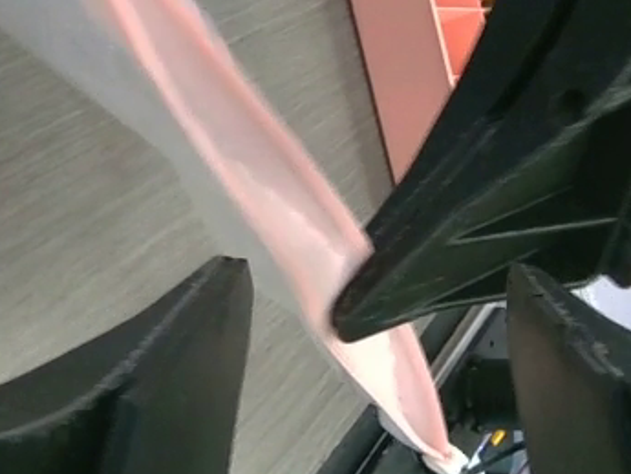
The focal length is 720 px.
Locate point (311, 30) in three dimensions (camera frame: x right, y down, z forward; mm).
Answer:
(-2, -162, 557)

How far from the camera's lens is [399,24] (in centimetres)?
56.7

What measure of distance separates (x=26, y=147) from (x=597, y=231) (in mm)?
293

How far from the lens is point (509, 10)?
174 mm

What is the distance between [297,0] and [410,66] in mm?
103

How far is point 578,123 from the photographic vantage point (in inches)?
6.31

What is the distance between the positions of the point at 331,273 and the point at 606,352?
90 millimetres

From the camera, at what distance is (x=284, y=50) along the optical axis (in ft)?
1.74

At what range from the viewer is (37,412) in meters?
0.08

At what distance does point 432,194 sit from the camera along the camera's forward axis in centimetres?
17.8

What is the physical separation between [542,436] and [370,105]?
1.677 feet

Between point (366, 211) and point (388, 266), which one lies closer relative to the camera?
point (388, 266)

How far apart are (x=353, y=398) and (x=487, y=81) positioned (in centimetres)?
39.9

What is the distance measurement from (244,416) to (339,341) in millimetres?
289

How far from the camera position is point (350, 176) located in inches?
22.46

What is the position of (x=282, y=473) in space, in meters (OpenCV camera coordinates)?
(-0.020, 0.153, 0.482)

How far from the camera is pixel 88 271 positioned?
396mm

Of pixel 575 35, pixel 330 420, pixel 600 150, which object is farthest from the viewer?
pixel 330 420

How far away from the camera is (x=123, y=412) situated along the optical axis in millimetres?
81

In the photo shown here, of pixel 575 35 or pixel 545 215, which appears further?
pixel 545 215

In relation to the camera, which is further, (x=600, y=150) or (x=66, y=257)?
(x=66, y=257)

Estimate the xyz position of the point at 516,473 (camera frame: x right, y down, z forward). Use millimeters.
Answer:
(194, 226, 688)

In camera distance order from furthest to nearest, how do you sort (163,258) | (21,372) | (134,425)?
(163,258) → (21,372) → (134,425)
